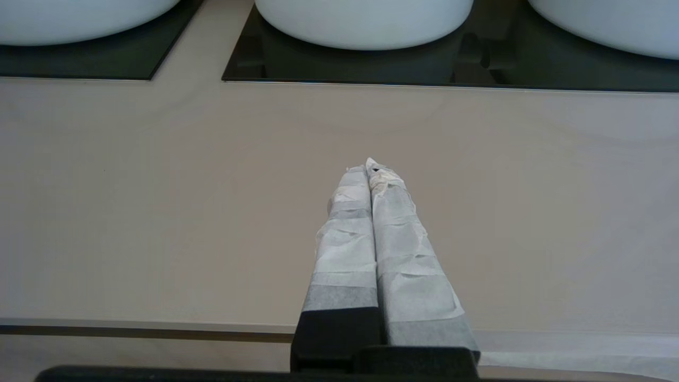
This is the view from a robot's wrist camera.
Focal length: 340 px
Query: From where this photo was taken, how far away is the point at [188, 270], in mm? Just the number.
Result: 232
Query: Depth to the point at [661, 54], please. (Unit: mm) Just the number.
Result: 371
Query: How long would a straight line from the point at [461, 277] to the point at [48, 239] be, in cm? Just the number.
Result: 29.6
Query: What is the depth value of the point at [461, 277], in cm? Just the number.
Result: 22.6
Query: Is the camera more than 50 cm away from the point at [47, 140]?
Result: no
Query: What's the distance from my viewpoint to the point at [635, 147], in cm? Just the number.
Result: 29.7
